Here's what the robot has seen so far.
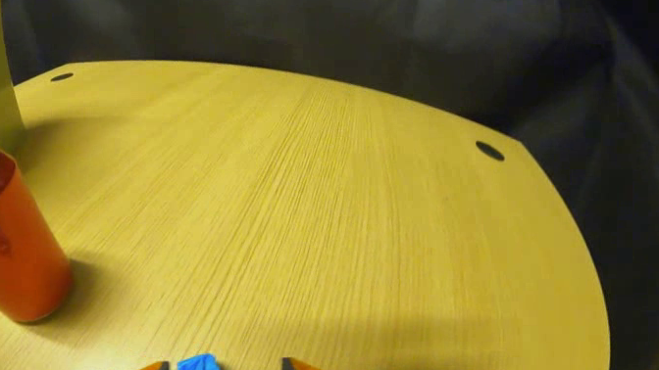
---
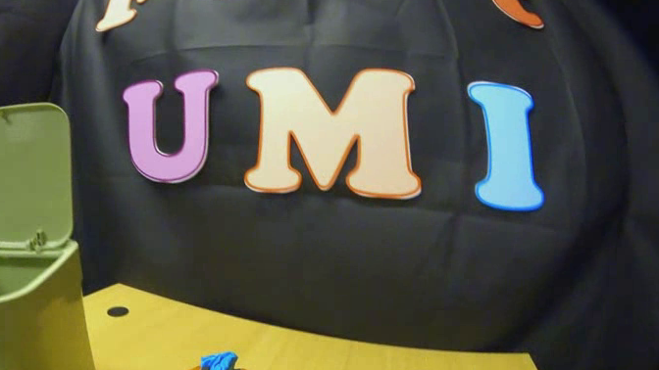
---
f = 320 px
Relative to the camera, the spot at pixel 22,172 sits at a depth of 0.236 m.
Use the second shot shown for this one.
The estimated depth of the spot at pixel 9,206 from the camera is 0.232 m.
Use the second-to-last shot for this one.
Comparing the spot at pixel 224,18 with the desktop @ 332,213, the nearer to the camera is the desktop @ 332,213.
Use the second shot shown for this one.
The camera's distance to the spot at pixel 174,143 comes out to 0.702 m.
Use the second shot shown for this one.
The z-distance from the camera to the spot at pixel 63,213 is 0.263 m.
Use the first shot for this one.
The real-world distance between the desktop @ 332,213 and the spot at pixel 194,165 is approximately 0.128 m.
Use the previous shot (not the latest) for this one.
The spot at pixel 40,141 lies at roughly 0.268 m from the camera.
